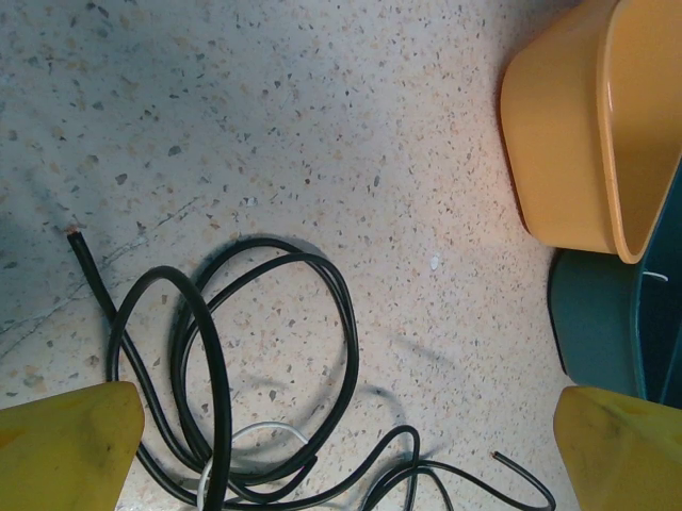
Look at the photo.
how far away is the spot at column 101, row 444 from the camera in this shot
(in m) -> About 0.080 m.
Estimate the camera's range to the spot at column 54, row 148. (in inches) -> About 4.3 in.
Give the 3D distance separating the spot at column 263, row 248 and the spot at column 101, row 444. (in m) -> About 0.087 m.
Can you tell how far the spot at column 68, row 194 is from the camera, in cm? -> About 11.2 cm.
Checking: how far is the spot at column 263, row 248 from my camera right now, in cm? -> About 15.6 cm.
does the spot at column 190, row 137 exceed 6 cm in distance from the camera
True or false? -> True.
